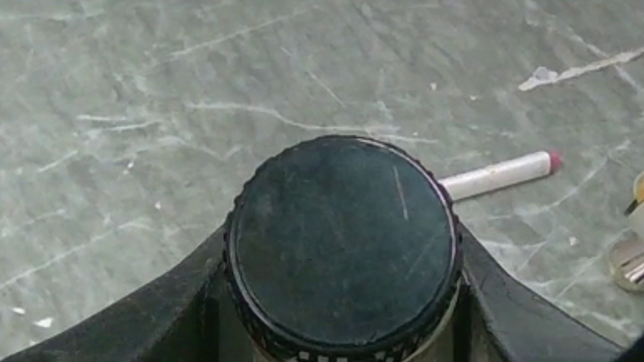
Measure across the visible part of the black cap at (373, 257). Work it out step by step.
True size ≈ 2.8 cm
Edge pixels: (227, 257), (459, 257)
Size in the image = 459 - 227 = 232 px
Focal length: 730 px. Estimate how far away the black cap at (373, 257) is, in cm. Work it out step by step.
Distance from the camera = focal length × true size / size in the image = 730 × 2.8 / 232 = 8.8 cm
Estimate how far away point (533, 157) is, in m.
0.383
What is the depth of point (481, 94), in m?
0.410
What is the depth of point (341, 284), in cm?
8.6
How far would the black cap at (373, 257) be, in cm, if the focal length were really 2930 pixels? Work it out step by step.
Distance from the camera = focal length × true size / size in the image = 2930 × 2.8 / 232 = 35.4 cm
